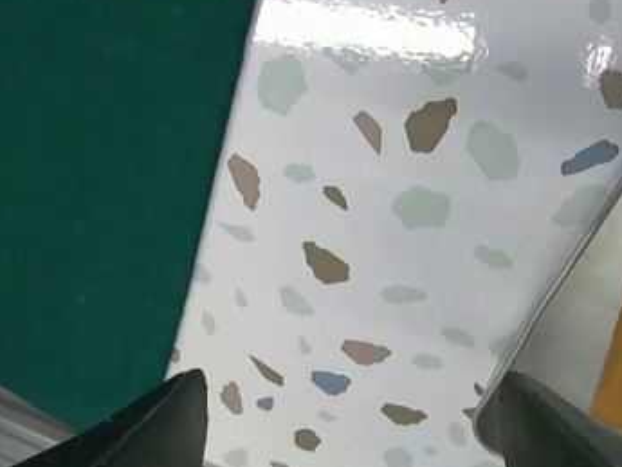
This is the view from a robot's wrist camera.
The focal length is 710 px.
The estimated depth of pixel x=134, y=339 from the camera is 33.3 centimetres.
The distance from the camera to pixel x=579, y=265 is 20.3 centimetres.
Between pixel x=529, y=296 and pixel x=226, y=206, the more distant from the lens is pixel x=226, y=206.
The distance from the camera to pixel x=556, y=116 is 18.8 centimetres.
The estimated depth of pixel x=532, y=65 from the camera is 18.5 centimetres.
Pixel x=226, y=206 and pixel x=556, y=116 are 12.4 centimetres apart.
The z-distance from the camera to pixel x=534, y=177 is 19.9 centimetres.
